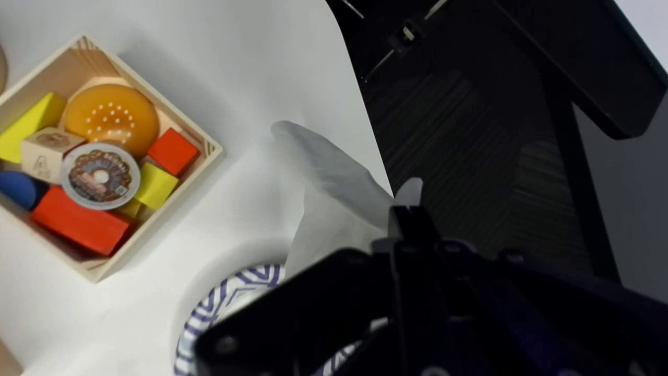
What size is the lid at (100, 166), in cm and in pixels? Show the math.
True size ≈ 4.8 cm
Opposite edges: (100, 142), (100, 209)
Size in the image = 209 - 142 = 67 px
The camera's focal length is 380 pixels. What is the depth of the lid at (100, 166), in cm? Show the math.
Depth = focal length * true size / size in the image = 380 * 4.8 / 67 = 27.2 cm
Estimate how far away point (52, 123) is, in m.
0.31
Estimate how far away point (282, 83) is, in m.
0.38
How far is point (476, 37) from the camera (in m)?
1.35
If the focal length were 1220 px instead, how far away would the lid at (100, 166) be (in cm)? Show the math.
Depth = focal length * true size / size in the image = 1220 * 4.8 / 67 = 87.4 cm
